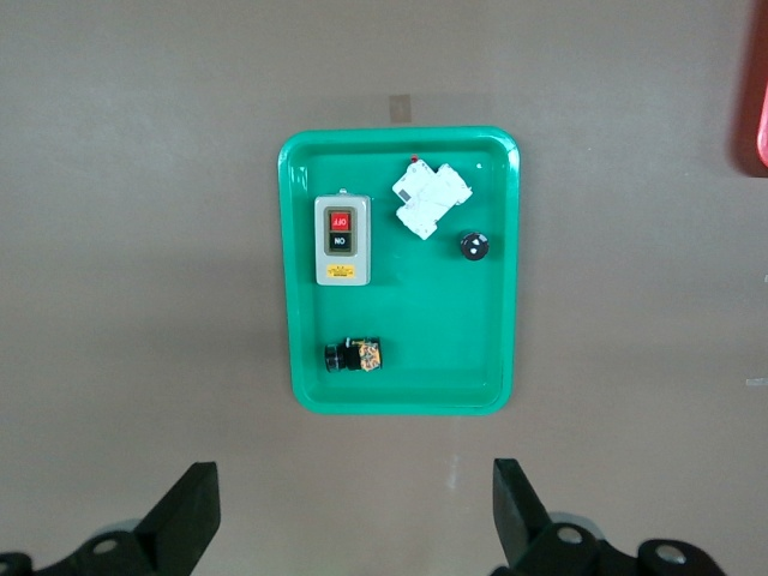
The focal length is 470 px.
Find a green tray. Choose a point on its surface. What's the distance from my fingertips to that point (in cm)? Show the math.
Where the fingertips would meet: at (358, 469), depth: about 16.4 cm
Green tray: at (438, 309), depth: about 56.2 cm
Forward = object depth - fingertip depth = 56.2 - 16.4 = 39.8 cm
Right of the fingertips: about 7.2 cm
Down from the fingertips: about -4.3 cm
Straight-line distance = sqrt(forward^2 + right^2 + down^2) = sqrt(39.8^2 + 7.2^2 + (-4.3)^2) = 40.7 cm
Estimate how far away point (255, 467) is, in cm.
62.5
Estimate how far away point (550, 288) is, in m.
0.55
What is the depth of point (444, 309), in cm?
56.2
